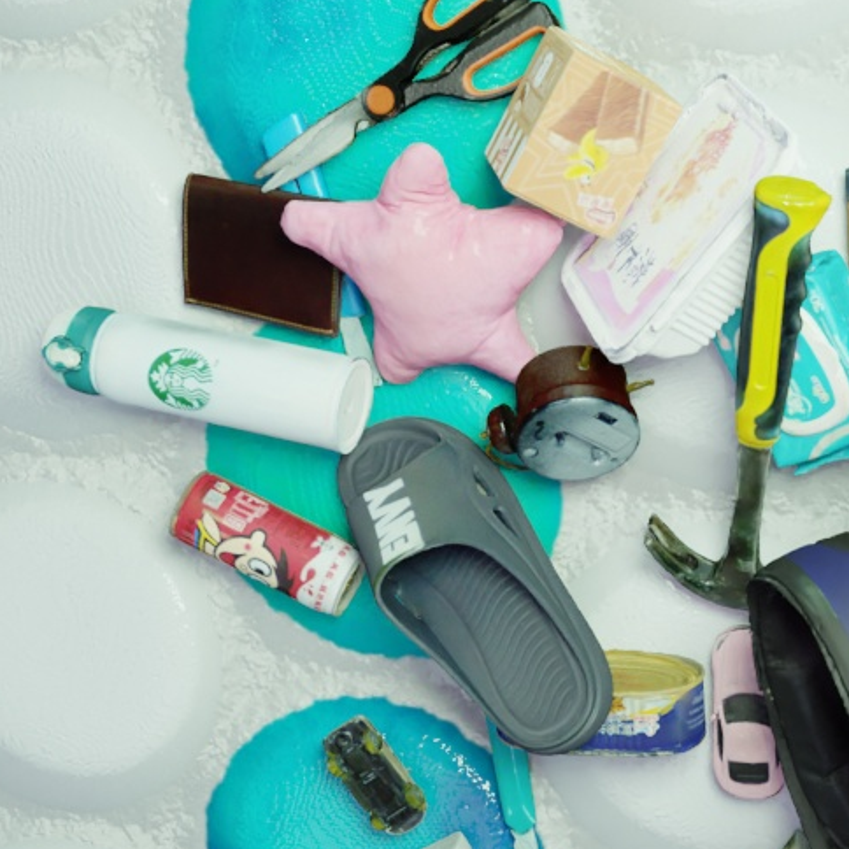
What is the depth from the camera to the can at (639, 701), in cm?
109.5
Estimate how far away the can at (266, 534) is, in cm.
113.3
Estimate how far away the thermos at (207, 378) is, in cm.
110.4
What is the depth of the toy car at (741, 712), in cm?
109.4
